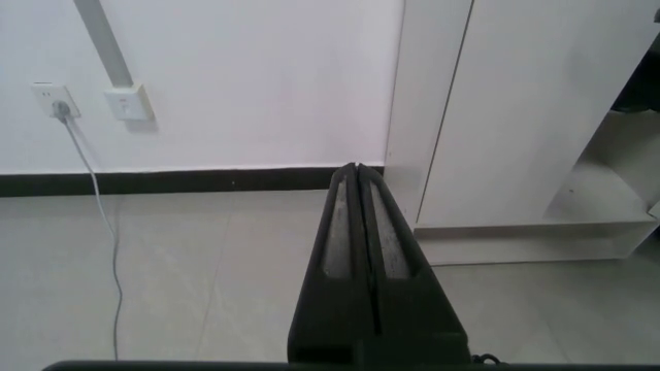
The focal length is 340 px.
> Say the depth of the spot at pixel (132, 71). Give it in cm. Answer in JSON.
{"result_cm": 57.0}
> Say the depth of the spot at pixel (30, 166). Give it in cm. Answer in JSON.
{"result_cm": 68.4}
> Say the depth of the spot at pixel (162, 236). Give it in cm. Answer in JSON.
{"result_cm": 66.9}
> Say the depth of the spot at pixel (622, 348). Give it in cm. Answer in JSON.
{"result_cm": 54.0}
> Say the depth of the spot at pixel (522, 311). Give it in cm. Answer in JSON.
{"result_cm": 58.0}
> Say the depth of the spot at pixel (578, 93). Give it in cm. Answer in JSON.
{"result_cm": 39.2}
